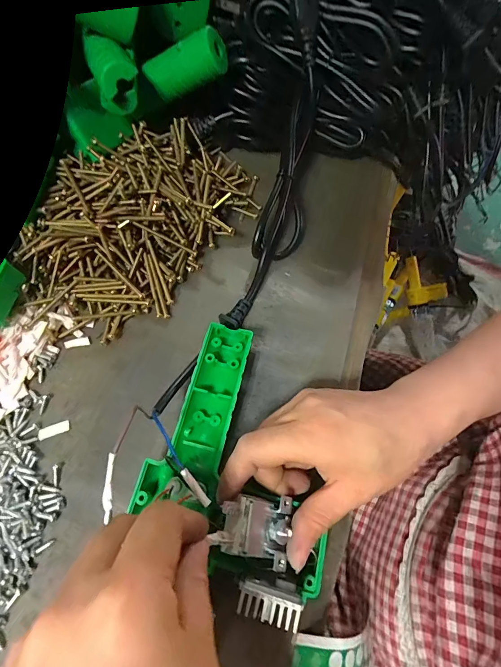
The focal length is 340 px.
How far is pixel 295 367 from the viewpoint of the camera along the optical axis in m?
0.270

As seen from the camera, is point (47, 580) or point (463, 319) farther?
point (463, 319)

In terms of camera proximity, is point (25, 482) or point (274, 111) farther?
point (274, 111)

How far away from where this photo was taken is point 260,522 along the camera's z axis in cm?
19.9

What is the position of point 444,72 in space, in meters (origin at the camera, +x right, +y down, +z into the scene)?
(0.188, -0.254, 0.331)

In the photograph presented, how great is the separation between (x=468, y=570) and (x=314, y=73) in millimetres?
397

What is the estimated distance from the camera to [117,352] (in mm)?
272

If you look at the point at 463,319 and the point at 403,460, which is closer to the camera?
the point at 403,460

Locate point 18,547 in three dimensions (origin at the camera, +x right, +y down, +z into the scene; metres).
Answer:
(-0.145, 0.134, 0.213)

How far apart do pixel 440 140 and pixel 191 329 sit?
311 mm

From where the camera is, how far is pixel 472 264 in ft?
3.984

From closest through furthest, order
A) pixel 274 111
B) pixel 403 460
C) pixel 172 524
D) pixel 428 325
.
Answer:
pixel 172 524 < pixel 403 460 < pixel 274 111 < pixel 428 325

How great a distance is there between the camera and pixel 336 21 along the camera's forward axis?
300 mm

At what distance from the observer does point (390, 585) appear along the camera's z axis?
0.257 meters

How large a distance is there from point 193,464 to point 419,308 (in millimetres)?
1026

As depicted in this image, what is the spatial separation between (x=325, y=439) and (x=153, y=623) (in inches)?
4.31

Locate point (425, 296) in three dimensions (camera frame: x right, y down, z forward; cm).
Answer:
(54.0, -11.5, 105.0)

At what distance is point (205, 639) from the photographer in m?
0.123

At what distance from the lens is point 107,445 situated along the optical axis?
9.57 inches

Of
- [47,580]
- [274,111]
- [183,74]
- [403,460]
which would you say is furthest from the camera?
[274,111]

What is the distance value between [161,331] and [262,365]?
8.7cm

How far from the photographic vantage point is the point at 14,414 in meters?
0.248

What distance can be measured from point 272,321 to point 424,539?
0.196 metres
